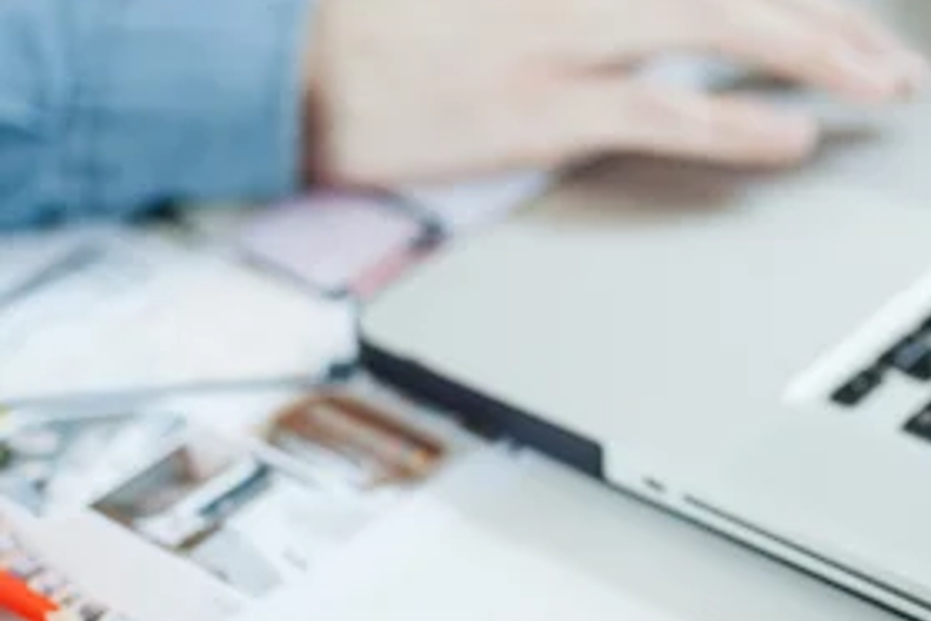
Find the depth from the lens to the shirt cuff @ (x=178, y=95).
89.6 centimeters

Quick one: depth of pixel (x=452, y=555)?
78.1 centimeters

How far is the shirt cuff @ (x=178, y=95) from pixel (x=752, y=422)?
19.6 centimeters

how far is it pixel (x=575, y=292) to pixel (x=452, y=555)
8.1 centimeters

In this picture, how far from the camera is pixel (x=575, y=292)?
83.3 centimeters

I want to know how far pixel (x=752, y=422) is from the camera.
78.3 centimeters

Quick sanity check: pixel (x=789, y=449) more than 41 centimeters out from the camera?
yep

